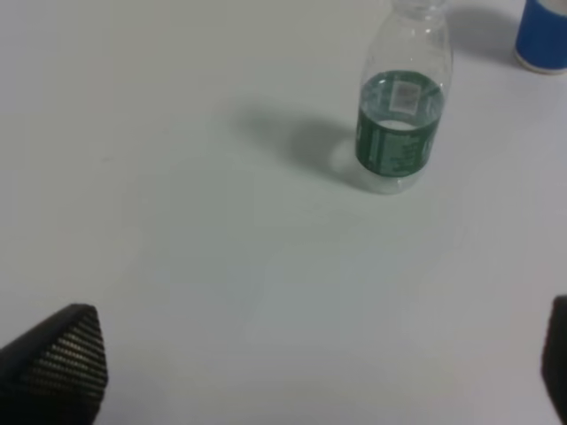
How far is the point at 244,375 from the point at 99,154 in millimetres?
228

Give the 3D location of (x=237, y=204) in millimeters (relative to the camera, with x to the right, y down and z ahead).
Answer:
(-39, -8, 414)

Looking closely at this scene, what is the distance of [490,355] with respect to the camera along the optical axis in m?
0.341

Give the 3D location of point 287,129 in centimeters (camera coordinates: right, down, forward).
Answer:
(-0.1, -7.4, 46.0)

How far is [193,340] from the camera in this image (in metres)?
0.347

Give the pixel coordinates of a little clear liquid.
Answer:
[389, 181]

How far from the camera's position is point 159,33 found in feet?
1.782

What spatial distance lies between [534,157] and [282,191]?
0.206 m

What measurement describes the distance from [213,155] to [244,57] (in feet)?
0.415

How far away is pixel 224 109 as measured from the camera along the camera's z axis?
18.75 inches

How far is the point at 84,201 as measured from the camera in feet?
1.371

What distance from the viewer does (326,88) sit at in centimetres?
48.9

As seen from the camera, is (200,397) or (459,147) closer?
(200,397)

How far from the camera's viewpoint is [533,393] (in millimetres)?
326

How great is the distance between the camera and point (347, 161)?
0.438m

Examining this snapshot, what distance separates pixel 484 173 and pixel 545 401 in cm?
17.9
